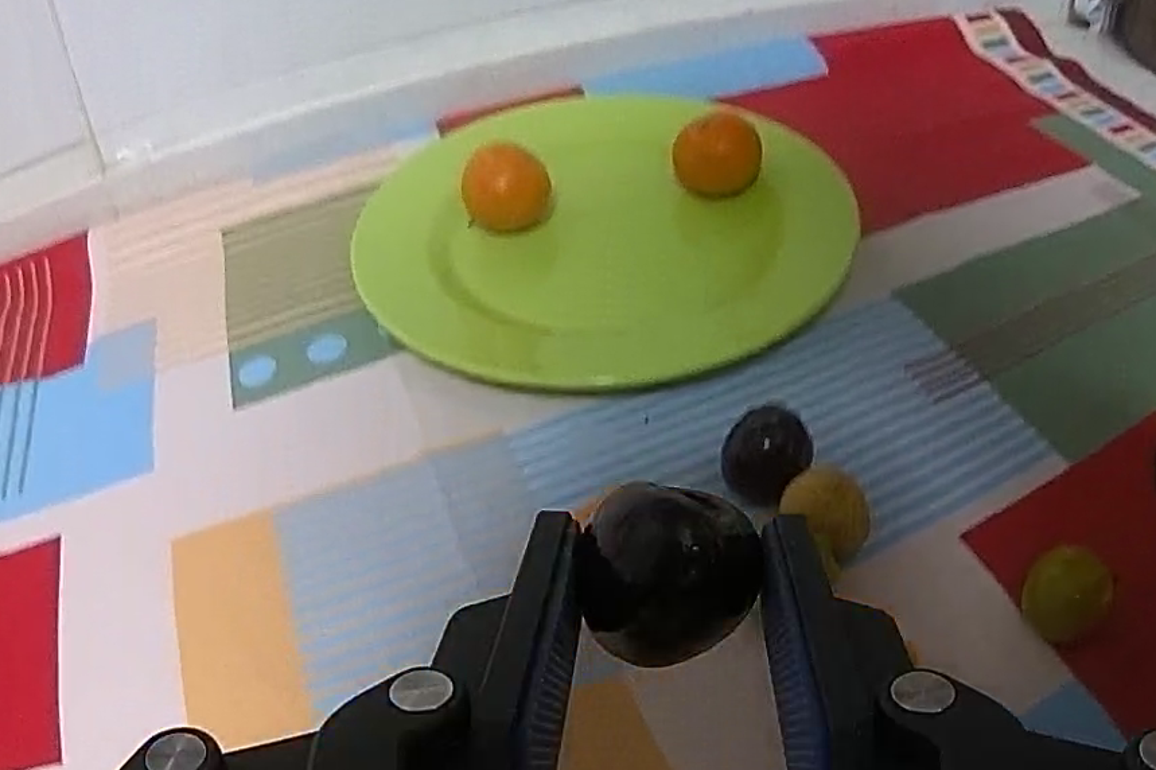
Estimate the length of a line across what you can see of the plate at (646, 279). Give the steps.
True size: about 21.4 cm
Opposite edges: (351, 243), (856, 243)
Size in the image = 856 - 351 = 505 px
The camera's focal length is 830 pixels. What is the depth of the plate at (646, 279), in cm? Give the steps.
Distance = focal length * true size / size in the image = 830 * 21.4 / 505 = 35.2 cm
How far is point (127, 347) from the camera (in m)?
0.318
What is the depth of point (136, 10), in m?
0.333
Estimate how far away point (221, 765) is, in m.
0.063
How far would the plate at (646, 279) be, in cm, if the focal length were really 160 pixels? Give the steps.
Distance = focal length * true size / size in the image = 160 * 21.4 / 505 = 6.8 cm
